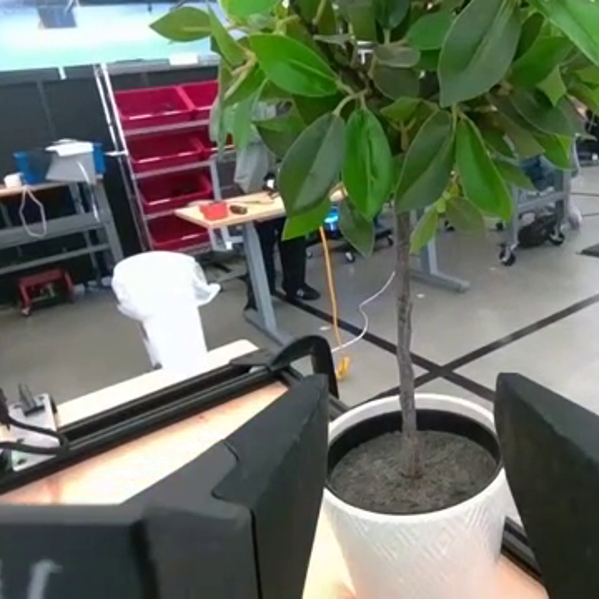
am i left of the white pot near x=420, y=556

yes

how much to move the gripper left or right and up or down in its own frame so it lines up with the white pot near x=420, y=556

0.024m right, 0.184m down

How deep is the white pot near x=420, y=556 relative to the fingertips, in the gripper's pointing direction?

0.136m

